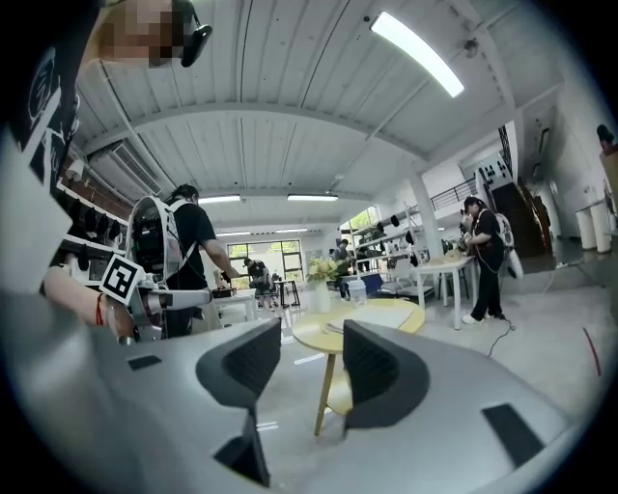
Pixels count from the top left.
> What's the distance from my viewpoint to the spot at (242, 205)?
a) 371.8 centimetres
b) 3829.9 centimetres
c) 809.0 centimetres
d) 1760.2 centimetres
a
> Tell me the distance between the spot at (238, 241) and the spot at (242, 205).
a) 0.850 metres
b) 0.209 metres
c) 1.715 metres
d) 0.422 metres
c
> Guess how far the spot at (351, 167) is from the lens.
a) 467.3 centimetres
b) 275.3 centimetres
b
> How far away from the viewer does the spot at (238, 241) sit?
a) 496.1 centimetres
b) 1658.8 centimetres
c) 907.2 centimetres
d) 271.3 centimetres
a
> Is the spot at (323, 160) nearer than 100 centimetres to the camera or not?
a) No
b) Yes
a
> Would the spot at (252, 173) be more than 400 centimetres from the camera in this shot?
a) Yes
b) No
b
